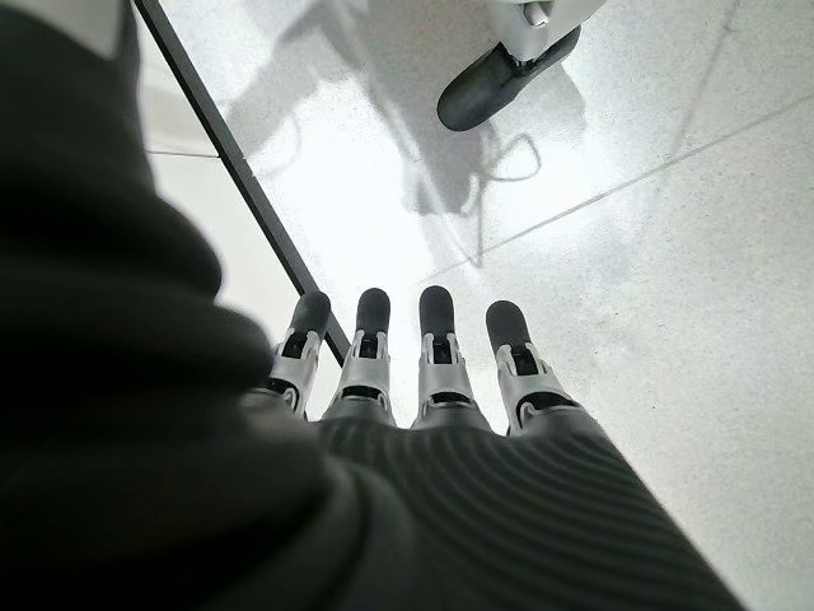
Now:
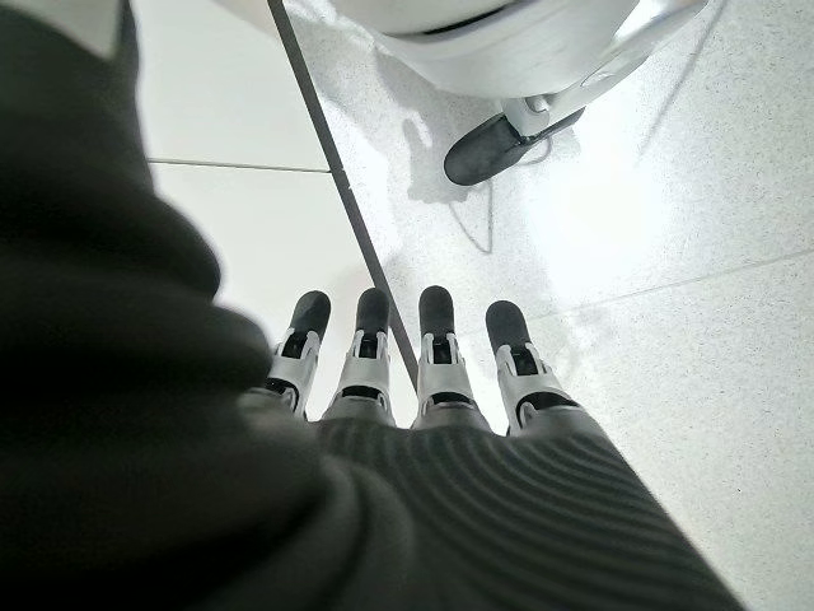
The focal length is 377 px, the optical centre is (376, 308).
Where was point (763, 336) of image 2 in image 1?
[641, 253]
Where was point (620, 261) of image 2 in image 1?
[502, 206]
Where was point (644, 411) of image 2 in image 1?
[552, 345]
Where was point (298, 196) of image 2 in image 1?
[185, 180]
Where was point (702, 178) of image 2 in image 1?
[557, 115]
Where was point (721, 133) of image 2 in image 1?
[565, 70]
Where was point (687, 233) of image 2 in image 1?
[554, 169]
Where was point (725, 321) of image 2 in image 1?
[604, 245]
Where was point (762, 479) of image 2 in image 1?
[673, 392]
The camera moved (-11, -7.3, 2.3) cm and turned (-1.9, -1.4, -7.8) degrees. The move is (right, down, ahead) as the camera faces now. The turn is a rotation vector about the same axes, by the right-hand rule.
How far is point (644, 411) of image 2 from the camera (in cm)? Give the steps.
Same point in image 1: (552, 345)
Lens distortion: small
With the camera's turn undone = (552, 345) rotated by (1.9, 1.4, 7.8) degrees = (557, 357)
Shift in x = 557 - 644 = -87 px
Pixels from centre = 557 - 376 = 181 px
Depth = (focal length * move right - pixels from centre * move ahead) / shift = (377 * (-11) - 181 * 2.3) / (-87) = (-4147 - 416.3) / (-87) = -4563.3 / (-87) = 52.5 cm
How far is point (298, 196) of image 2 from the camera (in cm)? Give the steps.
Same point in image 1: (185, 180)
Lens distortion: small
With the camera's turn undone = (185, 180) rotated by (1.9, 1.4, 7.8) degrees = (214, 143)
Shift in x = 214 - 298 = -84 px
Pixels from centre = 214 - 376 = -162 px
Depth = (focal length * move right - pixels from centre * move ahead) / shift = (377 * (-11) - (-162) * 2.3) / (-84) = (-4147 - (-372.6)) / (-84) = -3774.4 / (-84) = 44.9 cm
